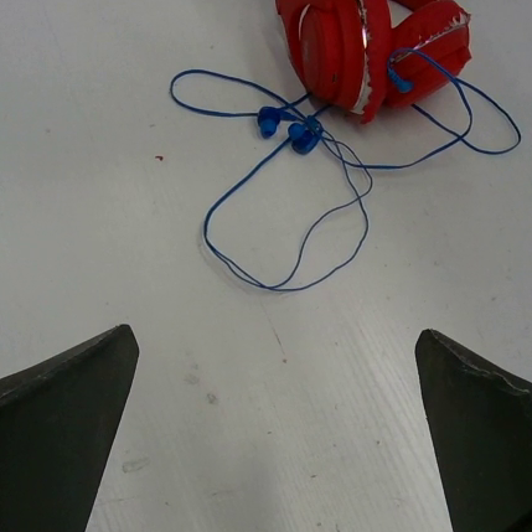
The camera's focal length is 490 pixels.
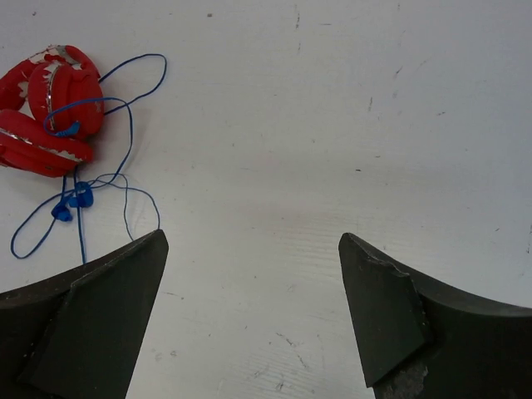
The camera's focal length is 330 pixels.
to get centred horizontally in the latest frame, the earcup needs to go right.
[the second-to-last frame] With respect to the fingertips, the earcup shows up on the right side of the frame.
